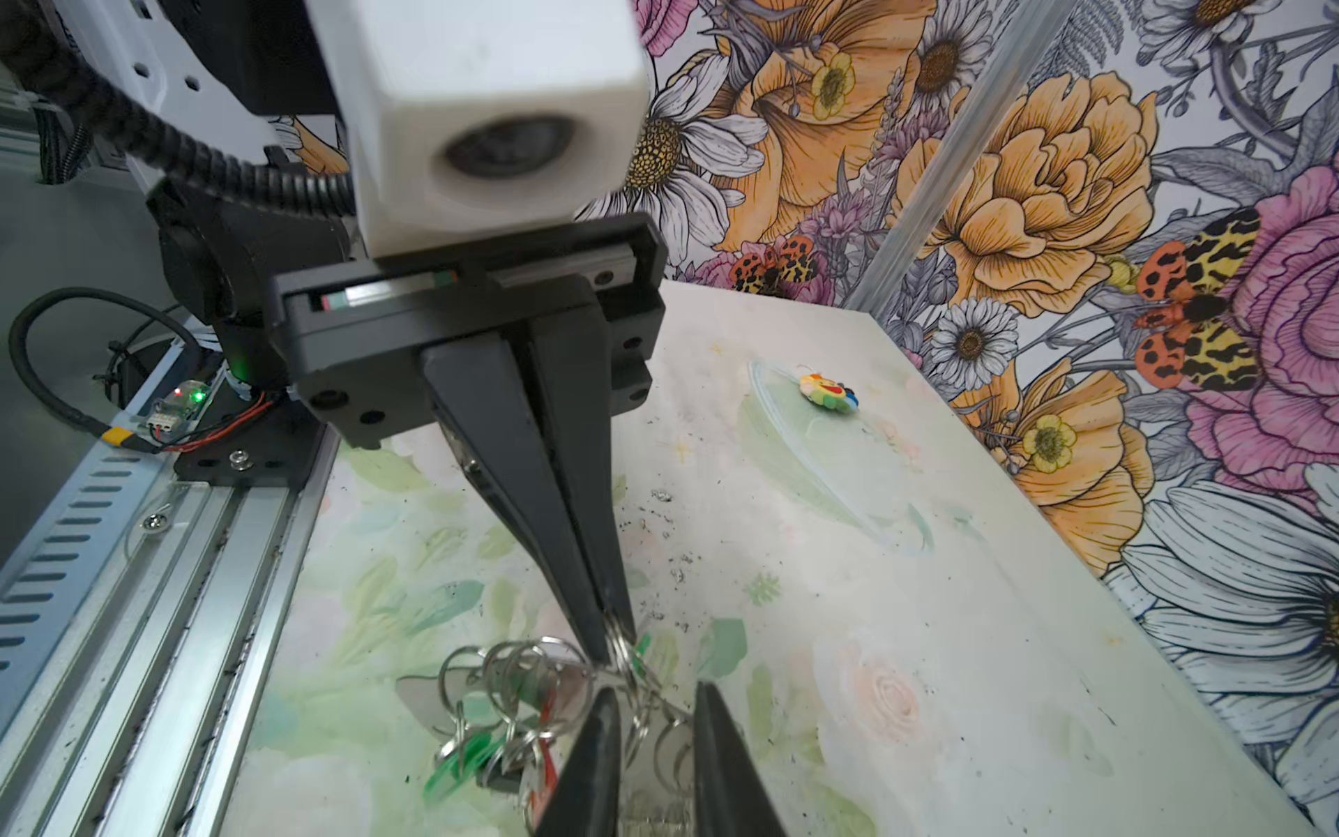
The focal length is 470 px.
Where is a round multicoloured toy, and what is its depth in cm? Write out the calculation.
Pixel: (830, 393)
Endpoints: (799, 381), (858, 406)
Apparent span = √((858 − 799)² + (406 − 381)²) = 64 px
Physical span ≈ 7.2 cm
Distance from the camera = focal length × physical span / apparent span = 470 × 7.2 / 64 = 52.9 cm
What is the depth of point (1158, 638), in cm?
47.1
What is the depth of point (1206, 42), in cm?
45.9
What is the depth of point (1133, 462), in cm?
49.5
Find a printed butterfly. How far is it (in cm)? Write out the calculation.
Pixel: (1197, 350)
Endpoints: (1197, 235), (1197, 385)
Apparent span = 385 − 235 = 150 px
Physical span ≈ 13.8 cm
Distance from the camera = focal length × physical span / apparent span = 470 × 13.8 / 150 = 43.2 cm
